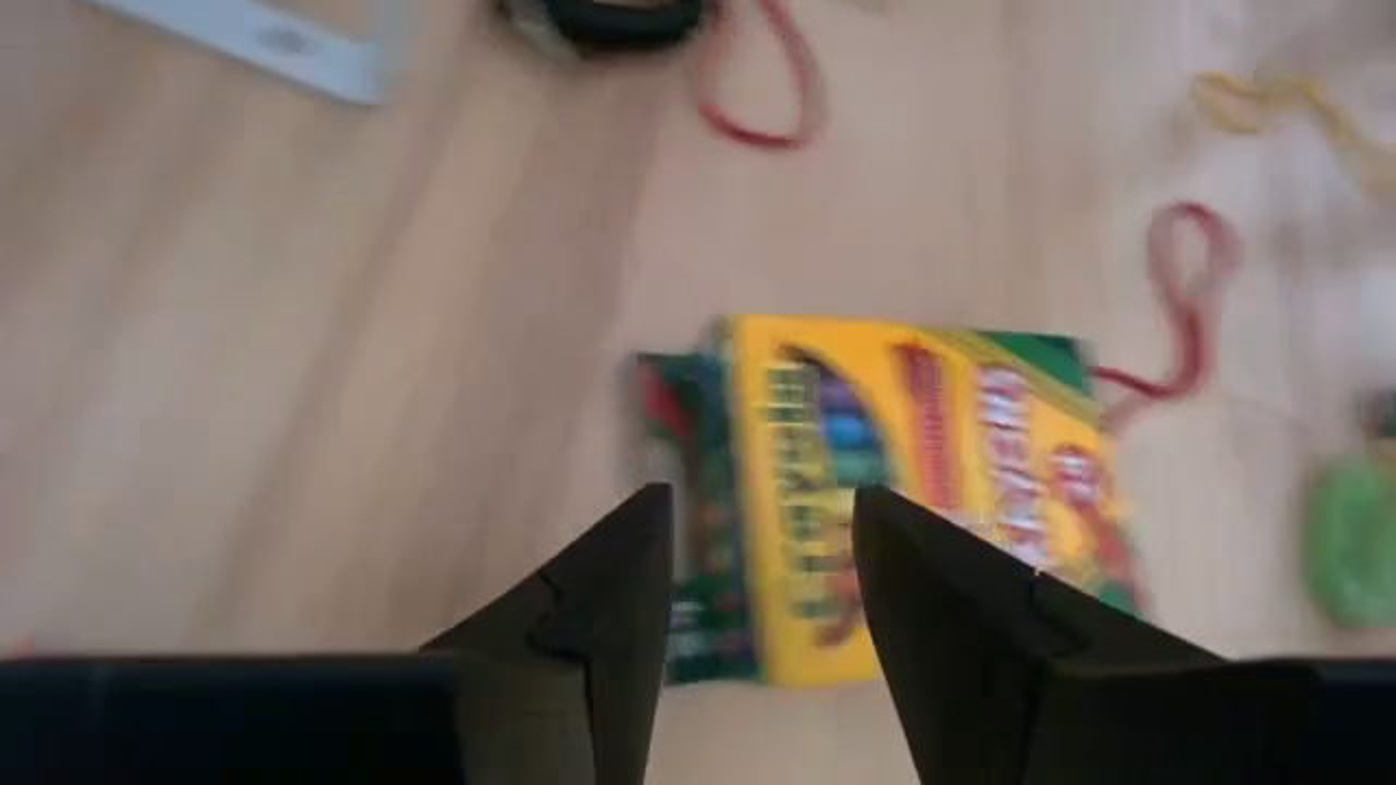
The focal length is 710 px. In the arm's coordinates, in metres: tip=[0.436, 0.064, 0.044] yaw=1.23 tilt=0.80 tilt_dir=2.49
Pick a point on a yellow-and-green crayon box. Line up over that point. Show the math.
Yellow-and-green crayon box: at (939, 413)
Spot straight below the gripper: (705, 559)
Error right in the picture ≈ 0.049 m
Error up in the picture ≈ 0.031 m
Picture right, in the arm's axes = (cos(yaw), sin(yaw)) = (cos(1.23), sin(1.23)) = (0.334, 0.942)
Picture up, in the arm's axes = (-sin(yaw), cos(yaw)) = (-0.942, 0.334)
Move = error right * picture right + error up * picture up = 0.049 * (0.334, 0.942) + 0.031 * (-0.942, 0.334) = (-0.013, 0.057) m
New position = tip + move = (0.436, 0.064) + (-0.013, 0.057) = (0.423, 0.121) m
Length of the move = sqrt((-0.013)^2 + 0.057^2) = 0.058 m
Already lined up (within 0.02 m)? 0.058 >= 0.02, so no
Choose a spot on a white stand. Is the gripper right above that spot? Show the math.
White stand: at (337, 64)
Spot straight below the gripper: (705, 559)
Error right in the picture ≈ -0.085 m
Error up in the picture ≈ 0.102 m
Picture right, in the arm's axes = (cos(yaw), sin(yaw)) = (cos(1.23), sin(1.23)) = (0.334, 0.942)
Picture up, in the arm's axes = (-sin(yaw), cos(yaw)) = (-0.942, 0.334)
Move = error right * picture right + error up * picture up = -0.085 * (0.334, 0.942) + 0.102 * (-0.942, 0.334) = (-0.124, -0.046) m
New position = tip + move = (0.436, 0.064) + (-0.124, -0.046) = (0.312, 0.018) m
Length of the move = sqrt((-0.124)^2 + (-0.046)^2) = 0.132 m
Lined up (within 0.02 m)? 0.132 >= 0.02, so no
